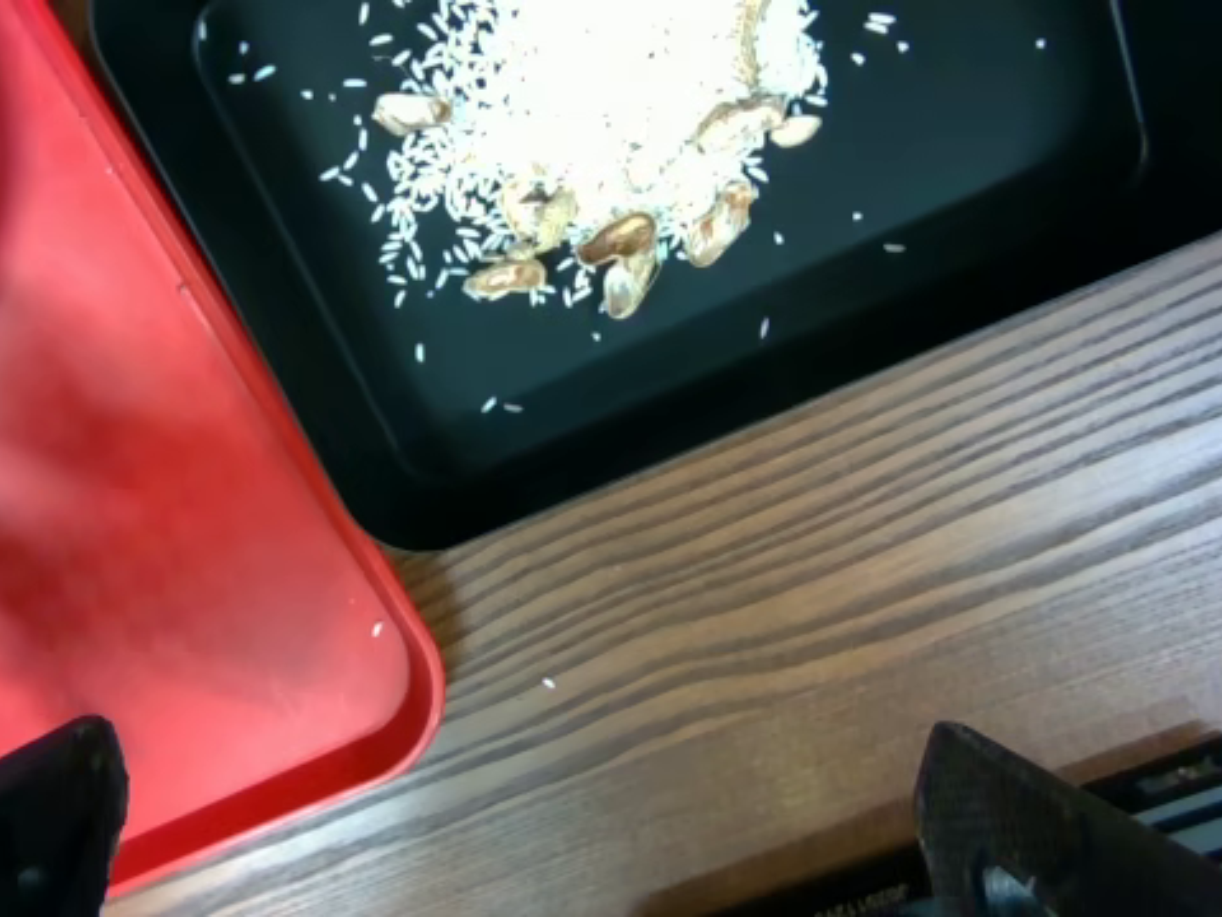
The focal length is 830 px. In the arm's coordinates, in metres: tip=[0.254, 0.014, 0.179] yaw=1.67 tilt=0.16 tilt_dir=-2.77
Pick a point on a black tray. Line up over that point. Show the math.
Black tray: pixel (1032, 161)
Spot straight below the gripper: (546, 405)
Error right in the image ≈ 0.144 m
Error up in the image ≈ 0.078 m
Image right, in the arm's axes = (cos(yaw), sin(yaw)) = (cos(1.67), sin(1.67)) = (-0.099, 0.995)
Image up, in the arm's axes = (-sin(yaw), cos(yaw)) = (-0.995, -0.099)
Move = error right × image right + error up × image up = 0.144 × (-0.099, 0.995) + 0.078 × (-0.995, -0.099) = (-0.092, 0.136) m
New position = tip + move = (0.254, 0.014) + (-0.092, 0.136) = (0.162, 0.150) m
Distance to move = √((-0.092)² + 0.136²) = 0.164 m
Already lined up (within 0.02 m)? 0.164 ≥ 0.02, so no
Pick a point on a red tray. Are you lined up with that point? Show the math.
Red tray: pixel (36, 538)
Spot straight below the gripper: (546, 405)
Error right in the image ≈ -0.187 m
Error up in the image ≈ -0.054 m
Image right, in the arm's axes = (cos(yaw), sin(yaw)) = (cos(1.67), sin(1.67)) = (-0.099, 0.995)
Image up, in the arm's axes = (-sin(yaw), cos(yaw)) = (-0.995, -0.099)
Move = error right × image right + error up × image up = -0.187 × (-0.099, 0.995) + (-0.054) × (-0.995, -0.099) = (0.072, -0.181) m
New position = tip + move = (0.254, 0.014) + (0.072, -0.181) = (0.326, -0.167) m
Distance to move = √(0.072² + (-0.181)²) = 0.195 m
Lined up (within 0.02 m)? 0.195 ≥ 0.02, so no
